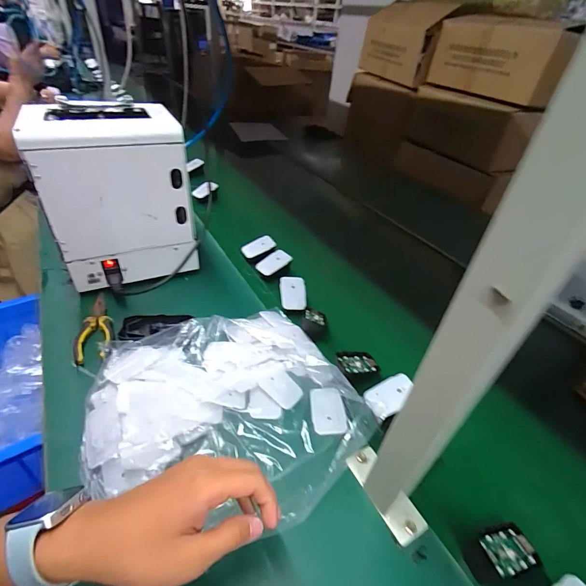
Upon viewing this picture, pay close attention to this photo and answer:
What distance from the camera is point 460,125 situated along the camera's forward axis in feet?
4.45

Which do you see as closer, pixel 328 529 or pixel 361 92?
pixel 328 529

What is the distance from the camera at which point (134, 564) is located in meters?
0.23

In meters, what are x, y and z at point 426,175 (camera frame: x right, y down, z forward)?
(0.583, -0.513, 1.494)

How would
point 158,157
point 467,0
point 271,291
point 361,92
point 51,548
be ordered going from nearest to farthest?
point 51,548 → point 158,157 → point 271,291 → point 467,0 → point 361,92

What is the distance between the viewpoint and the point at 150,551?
235 mm

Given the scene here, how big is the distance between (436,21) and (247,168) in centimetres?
106.5

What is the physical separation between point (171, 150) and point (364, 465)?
1.708 ft

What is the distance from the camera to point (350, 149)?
5.330 ft

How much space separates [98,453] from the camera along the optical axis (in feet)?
1.26

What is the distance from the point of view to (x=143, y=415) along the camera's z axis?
41.2 centimetres

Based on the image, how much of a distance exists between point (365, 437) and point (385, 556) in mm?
118

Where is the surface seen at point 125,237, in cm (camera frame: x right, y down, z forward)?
(-28.2, -9.3, 57.7)

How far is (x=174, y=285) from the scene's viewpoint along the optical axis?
0.66 metres

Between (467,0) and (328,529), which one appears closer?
(328,529)

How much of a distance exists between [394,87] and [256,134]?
69.0cm

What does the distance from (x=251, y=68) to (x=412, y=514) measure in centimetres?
192.7

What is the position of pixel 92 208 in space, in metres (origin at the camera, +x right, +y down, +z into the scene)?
(-0.309, -0.131, 0.529)

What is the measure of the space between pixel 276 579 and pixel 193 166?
42.24 inches

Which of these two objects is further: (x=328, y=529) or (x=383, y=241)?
(x=383, y=241)

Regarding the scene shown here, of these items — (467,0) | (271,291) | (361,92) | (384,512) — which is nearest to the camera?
(384,512)

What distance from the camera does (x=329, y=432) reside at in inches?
17.46

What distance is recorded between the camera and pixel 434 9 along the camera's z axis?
1.43 meters
